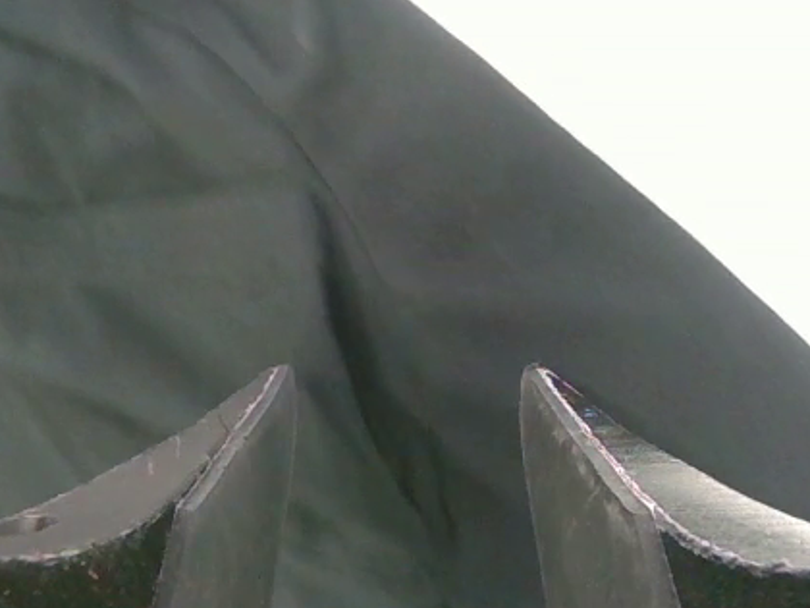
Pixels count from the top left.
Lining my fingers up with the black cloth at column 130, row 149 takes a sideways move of 6.7cm left.
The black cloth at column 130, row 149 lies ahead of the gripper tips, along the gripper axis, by 6.3cm.
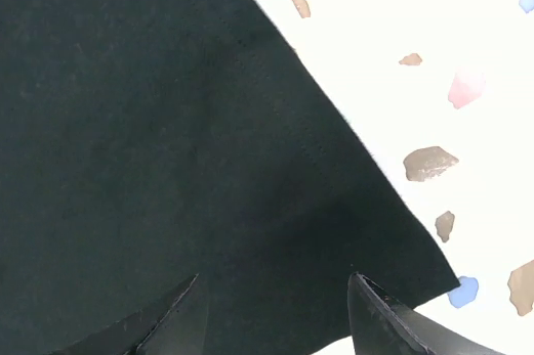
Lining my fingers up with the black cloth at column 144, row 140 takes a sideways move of 5.9cm left.
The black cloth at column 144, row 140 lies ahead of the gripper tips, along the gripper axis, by 6.5cm.
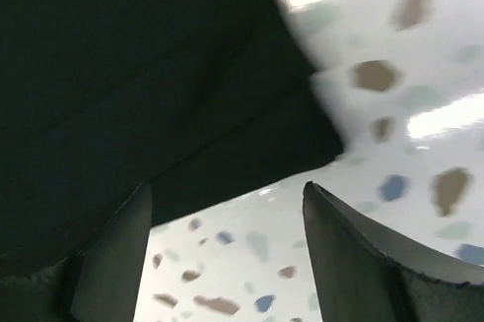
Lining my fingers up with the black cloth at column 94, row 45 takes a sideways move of 7.9cm left.
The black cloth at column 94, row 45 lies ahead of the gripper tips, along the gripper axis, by 11.0cm.
